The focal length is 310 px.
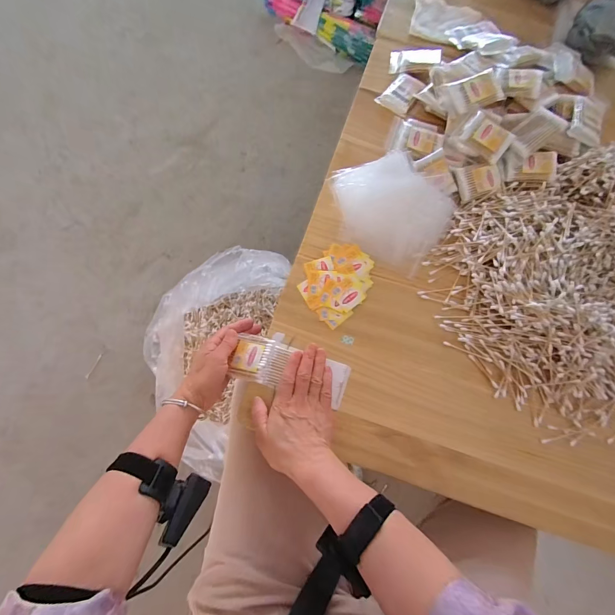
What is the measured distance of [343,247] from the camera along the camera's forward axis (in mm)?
488

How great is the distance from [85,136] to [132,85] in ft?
0.959

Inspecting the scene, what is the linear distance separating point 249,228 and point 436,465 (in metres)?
0.894

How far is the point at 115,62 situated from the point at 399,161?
1.463 meters

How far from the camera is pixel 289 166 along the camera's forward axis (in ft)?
3.716

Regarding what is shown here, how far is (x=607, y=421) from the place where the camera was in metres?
0.423

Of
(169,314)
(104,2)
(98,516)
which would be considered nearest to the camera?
(98,516)

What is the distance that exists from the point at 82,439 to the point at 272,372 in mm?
720

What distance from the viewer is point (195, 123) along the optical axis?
1202 millimetres

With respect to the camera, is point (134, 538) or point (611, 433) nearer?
point (134, 538)

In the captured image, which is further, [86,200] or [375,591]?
[86,200]

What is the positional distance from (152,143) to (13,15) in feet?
2.927

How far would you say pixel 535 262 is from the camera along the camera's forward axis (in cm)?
45.6

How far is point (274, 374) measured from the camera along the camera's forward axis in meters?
0.433

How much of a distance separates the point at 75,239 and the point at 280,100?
90.6 cm

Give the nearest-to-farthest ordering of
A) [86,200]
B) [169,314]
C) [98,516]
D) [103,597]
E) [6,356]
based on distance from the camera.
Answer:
[103,597], [98,516], [169,314], [6,356], [86,200]

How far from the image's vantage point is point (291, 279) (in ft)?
1.555

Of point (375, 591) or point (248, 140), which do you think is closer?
point (375, 591)

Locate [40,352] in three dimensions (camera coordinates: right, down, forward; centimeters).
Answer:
(-86.9, 14.5, 102.6)

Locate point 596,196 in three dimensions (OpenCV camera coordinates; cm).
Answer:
(44.6, -17.1, 48.6)

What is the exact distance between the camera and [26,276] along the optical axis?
103.4 cm

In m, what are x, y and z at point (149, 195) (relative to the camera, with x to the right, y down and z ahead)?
(-0.565, -0.399, 1.126)

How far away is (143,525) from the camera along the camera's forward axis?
30.3 cm
